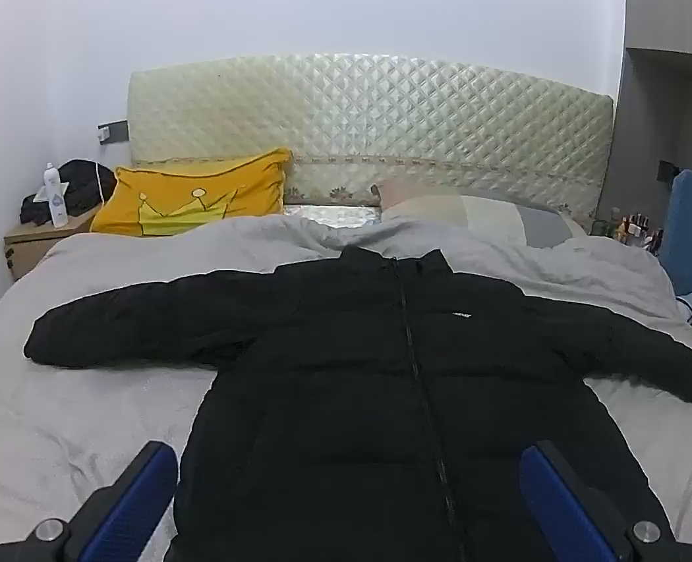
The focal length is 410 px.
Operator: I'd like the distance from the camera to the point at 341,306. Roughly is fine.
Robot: Around 66 cm.
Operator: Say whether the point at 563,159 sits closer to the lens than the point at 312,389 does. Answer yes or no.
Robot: No.
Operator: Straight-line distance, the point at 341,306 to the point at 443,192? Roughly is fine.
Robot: Just about 64 cm.
